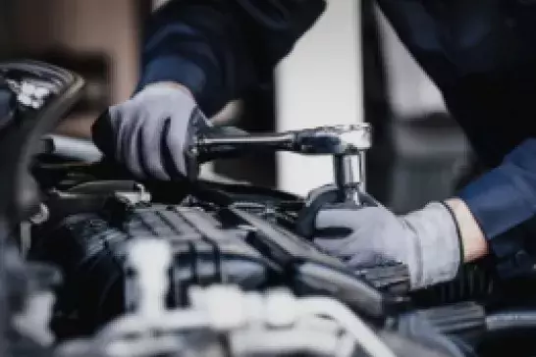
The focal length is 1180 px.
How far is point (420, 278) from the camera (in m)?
1.252
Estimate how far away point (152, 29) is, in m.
1.226
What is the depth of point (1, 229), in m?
1.160
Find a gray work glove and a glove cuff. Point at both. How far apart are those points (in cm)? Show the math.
Gray work glove: pixel (390, 238), depth ≈ 124.1 cm
Glove cuff: pixel (434, 245), depth ≈ 125.8 cm
Gap in the image plane ≈ 4.9 cm
Depth gap = 125.8 - 124.1 = 1.7 cm
Total distance = √(gap in the image plane² + depth gap²) = √(4.9² + 1.7²) = 5.2 cm
